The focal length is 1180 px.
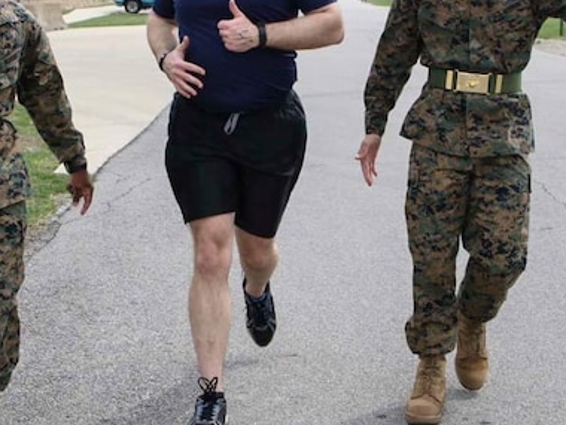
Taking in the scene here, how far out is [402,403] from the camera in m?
4.58

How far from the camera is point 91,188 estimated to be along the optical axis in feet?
15.2

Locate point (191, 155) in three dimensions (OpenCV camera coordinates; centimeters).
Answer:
(-35, -21, 447)

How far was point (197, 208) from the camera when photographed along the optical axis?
4.42 meters

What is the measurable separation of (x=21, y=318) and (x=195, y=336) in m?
1.48

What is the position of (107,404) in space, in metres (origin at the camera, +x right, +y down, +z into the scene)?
(-0.66, 0.73, 4.50)

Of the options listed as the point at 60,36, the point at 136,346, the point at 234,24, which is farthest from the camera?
the point at 60,36

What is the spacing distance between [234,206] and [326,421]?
34.5 inches

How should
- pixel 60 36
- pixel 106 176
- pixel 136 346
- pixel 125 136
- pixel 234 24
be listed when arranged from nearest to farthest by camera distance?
pixel 234 24, pixel 136 346, pixel 106 176, pixel 125 136, pixel 60 36

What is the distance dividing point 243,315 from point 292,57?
1.75m

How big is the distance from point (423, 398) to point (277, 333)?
125 cm

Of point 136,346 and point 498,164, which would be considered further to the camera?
point 136,346

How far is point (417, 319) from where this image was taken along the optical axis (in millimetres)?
4582

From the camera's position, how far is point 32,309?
5792 millimetres

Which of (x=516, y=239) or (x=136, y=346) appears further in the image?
(x=136, y=346)

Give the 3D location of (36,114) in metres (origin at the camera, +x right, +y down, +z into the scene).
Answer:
(-0.93, -0.37, 4.43)

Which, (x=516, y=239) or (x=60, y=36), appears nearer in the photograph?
(x=516, y=239)

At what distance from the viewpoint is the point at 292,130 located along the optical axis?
15.0 feet

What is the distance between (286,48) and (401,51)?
1.73 feet

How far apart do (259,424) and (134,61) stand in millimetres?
18475

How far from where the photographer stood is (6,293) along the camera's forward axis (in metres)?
4.00

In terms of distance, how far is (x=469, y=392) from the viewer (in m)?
4.74

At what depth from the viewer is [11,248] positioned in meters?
4.01
